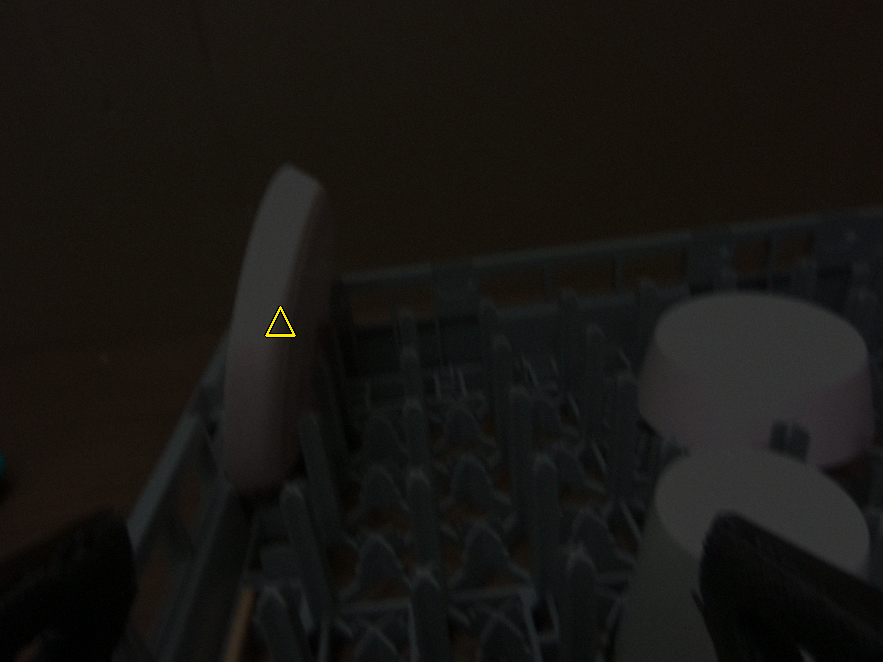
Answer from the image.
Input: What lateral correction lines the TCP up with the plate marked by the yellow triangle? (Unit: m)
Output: Left 0.060 m.
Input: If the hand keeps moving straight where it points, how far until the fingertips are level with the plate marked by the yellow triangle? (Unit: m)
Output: Approximately 0.167 m.
